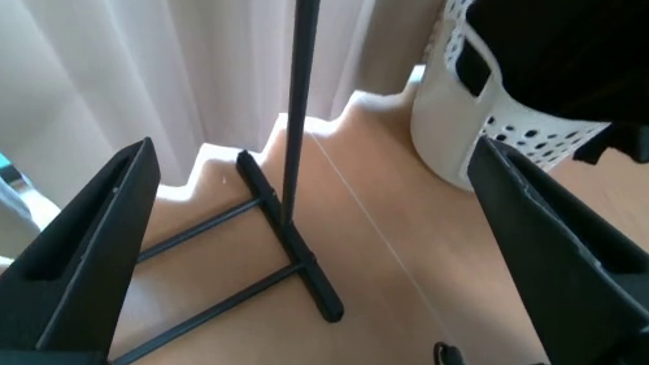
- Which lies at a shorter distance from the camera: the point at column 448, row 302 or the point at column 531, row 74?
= point at column 531, row 74
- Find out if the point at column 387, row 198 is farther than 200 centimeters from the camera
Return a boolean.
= false
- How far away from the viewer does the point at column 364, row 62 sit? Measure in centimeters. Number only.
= 97.1
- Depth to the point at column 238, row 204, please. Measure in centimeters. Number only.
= 90.5
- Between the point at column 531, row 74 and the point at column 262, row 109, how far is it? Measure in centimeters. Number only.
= 46.8
